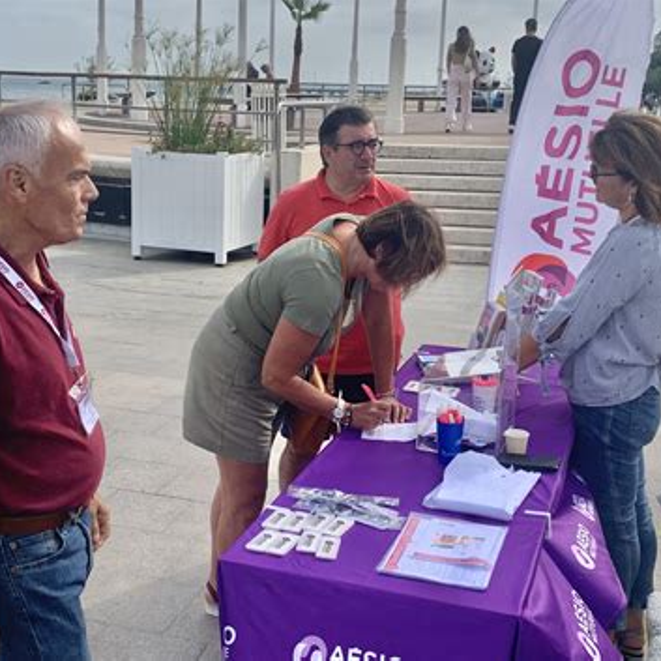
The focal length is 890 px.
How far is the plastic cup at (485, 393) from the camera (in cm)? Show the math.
Edges: (485, 375), (485, 412)
Actual span ≈ 12.2 cm
Apparent span = 412 - 375 = 37 px
Depth = focal length × actual span / apparent span = 890 × 12.2 / 37 = 293.5 cm
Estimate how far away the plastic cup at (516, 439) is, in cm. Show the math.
Edges: (516, 428), (516, 455)
Actual span ≈ 7.9 cm
Apparent span = 455 - 428 = 27 px
Depth = focal length × actual span / apparent span = 890 × 7.9 / 27 = 260.4 cm
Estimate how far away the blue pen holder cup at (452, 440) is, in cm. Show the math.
Edges: (448, 408), (448, 464)
Actual span ≈ 15.6 cm
Apparent span = 464 - 408 = 56 px
Depth = focal length × actual span / apparent span = 890 × 15.6 / 56 = 247.9 cm
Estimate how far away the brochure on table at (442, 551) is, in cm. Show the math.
Edges: (392, 542), (497, 560)
Actual span ≈ 23.4 cm
Apparent span = √((497 - 392)² + (560 - 542)²) = 107 px
Depth = focal length × actual span / apparent span = 890 × 23.4 / 107 = 194.6 cm
